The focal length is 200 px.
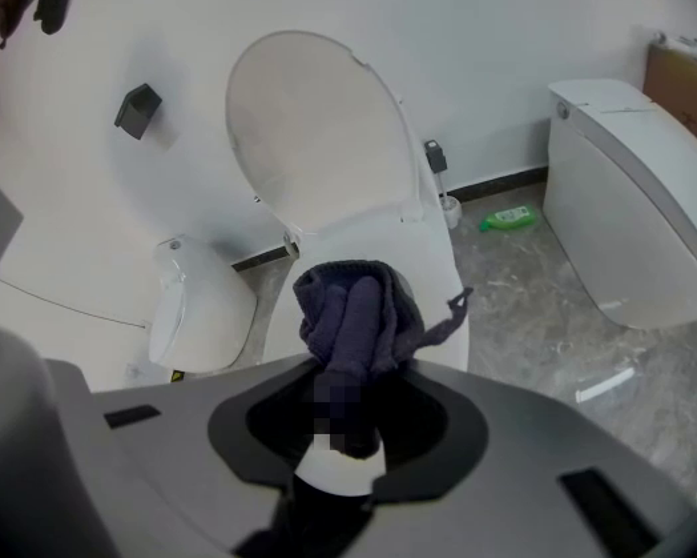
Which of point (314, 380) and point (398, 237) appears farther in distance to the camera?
point (398, 237)

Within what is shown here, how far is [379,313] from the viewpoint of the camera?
96 mm

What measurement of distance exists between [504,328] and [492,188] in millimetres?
605

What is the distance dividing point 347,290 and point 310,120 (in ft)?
1.19

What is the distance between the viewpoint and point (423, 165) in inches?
13.65

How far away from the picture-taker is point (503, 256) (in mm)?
648

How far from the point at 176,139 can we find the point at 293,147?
26.96 inches

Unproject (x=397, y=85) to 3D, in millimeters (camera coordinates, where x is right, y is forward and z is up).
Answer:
(147, 434, 570)

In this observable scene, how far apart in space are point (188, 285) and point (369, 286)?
1013 mm

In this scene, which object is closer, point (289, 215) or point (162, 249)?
point (289, 215)

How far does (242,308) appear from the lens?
1059mm

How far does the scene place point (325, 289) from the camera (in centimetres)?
10.5

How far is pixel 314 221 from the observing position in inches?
19.07

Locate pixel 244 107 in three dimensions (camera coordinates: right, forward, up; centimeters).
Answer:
(-19.1, 26.2, 30.4)

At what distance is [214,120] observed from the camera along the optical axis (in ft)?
1.68

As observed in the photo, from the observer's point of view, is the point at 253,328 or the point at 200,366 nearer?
the point at 200,366

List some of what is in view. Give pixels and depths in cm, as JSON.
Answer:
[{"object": "cloth", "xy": [353, 306], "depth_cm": 9.7}, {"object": "lid", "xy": [313, 133], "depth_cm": 32.3}, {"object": "green bottle", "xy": [508, 219], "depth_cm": 65.3}]

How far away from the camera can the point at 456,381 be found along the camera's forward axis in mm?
69
